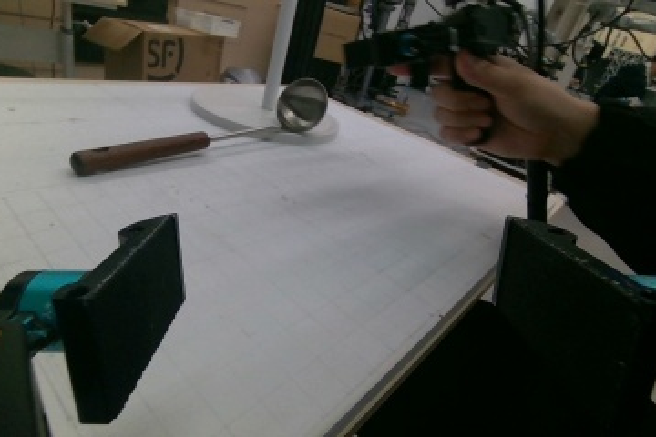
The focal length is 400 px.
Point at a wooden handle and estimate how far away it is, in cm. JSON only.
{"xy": [101, 159], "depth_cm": 30.9}
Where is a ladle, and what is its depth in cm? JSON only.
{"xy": [301, 102], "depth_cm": 49.6}
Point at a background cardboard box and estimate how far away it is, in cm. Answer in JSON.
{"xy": [153, 51], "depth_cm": 174.5}
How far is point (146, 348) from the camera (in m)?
0.085
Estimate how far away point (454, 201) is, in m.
0.445
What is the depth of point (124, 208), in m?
0.280
